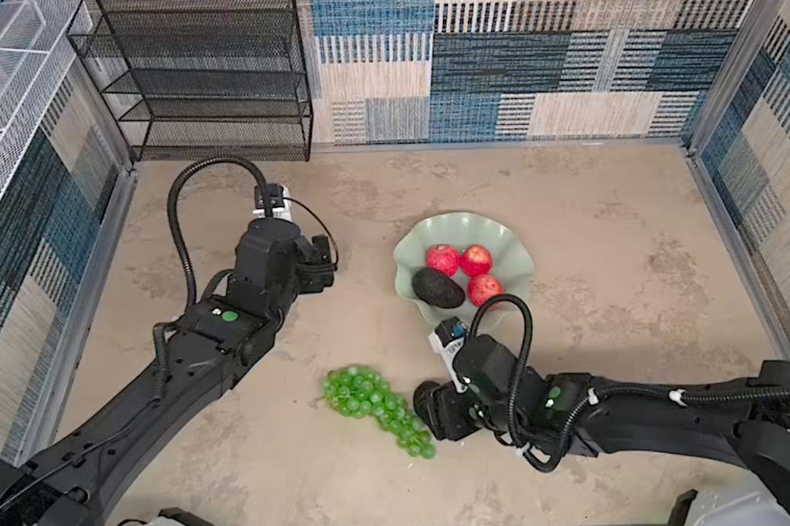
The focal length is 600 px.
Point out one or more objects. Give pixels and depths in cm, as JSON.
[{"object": "black wire mesh shelf", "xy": [185, 72], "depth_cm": 112.1}]
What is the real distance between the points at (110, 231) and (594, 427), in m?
0.95
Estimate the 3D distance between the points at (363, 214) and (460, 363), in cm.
48.4
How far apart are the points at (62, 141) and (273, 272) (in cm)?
64.2
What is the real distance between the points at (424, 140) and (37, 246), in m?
0.74
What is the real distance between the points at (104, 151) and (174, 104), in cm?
17.6
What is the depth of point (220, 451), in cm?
85.6
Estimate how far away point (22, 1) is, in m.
0.91
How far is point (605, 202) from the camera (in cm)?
114.2
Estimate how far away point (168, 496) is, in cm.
82.7
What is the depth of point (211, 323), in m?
0.59
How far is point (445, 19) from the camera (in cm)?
105.5
